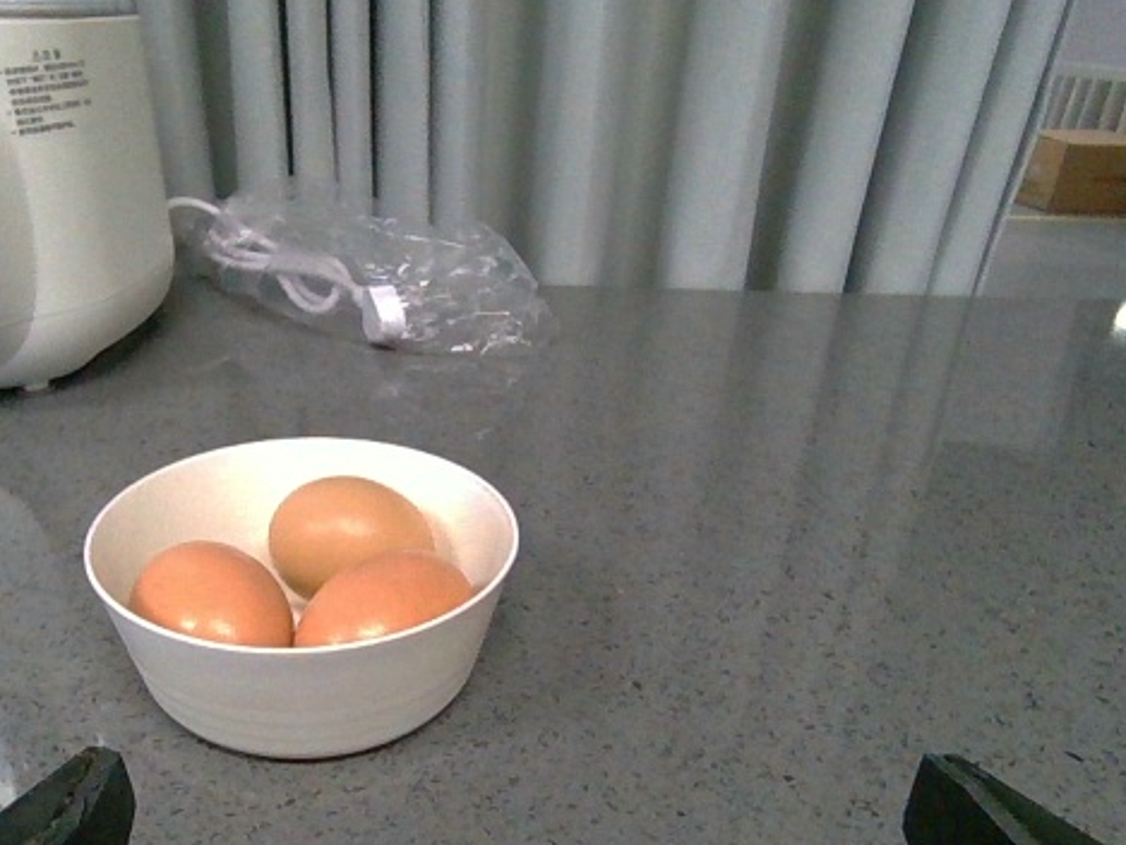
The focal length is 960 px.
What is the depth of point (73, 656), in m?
0.29
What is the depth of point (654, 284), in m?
0.70
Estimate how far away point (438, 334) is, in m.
0.54
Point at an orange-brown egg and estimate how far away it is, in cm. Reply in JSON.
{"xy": [207, 589], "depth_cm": 24.7}
